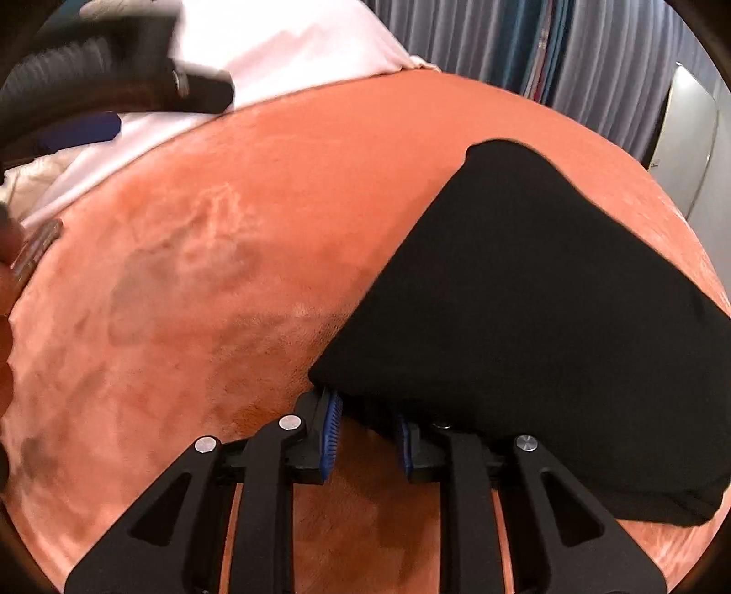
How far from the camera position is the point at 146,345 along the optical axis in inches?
4.59

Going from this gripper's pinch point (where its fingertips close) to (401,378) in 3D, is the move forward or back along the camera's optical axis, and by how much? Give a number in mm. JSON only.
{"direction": "back", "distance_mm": 38}

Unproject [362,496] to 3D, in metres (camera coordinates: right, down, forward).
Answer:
(-0.001, 0.073, 0.088)

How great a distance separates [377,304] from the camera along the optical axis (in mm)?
116

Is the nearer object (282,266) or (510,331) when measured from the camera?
(510,331)

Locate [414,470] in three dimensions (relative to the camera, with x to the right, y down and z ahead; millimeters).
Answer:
(13, 46, 66)

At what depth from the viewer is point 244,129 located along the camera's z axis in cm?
36.2

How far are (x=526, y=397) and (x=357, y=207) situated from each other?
0.17m

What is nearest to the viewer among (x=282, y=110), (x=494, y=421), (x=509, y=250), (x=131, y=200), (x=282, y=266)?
(x=494, y=421)

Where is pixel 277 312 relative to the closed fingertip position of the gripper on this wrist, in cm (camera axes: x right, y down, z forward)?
(-4.5, -3.1, 0.8)

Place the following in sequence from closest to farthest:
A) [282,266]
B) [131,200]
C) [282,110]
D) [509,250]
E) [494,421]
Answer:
[494,421]
[509,250]
[282,266]
[131,200]
[282,110]

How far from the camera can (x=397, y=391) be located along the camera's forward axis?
0.09 metres

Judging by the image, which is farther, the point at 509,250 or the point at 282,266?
the point at 282,266

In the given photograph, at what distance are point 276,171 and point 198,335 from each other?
186mm

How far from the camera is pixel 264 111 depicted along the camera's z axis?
43.2cm

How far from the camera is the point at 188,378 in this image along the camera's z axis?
11.0 cm

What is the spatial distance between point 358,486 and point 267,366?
0.06m

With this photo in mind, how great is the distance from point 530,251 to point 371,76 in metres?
0.97

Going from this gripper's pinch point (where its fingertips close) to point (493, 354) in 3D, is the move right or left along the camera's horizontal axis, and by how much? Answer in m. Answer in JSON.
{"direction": "right", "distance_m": 0.046}

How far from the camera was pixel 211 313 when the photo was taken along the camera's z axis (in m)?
0.13

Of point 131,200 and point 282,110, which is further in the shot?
point 282,110

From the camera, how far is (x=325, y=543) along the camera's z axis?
75 mm

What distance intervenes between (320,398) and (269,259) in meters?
0.10

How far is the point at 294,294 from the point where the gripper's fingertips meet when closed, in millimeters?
57

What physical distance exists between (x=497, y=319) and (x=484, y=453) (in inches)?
2.17

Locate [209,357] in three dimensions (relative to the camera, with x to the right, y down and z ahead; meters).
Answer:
(-0.073, 0.026, 0.117)

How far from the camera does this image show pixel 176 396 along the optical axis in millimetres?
103
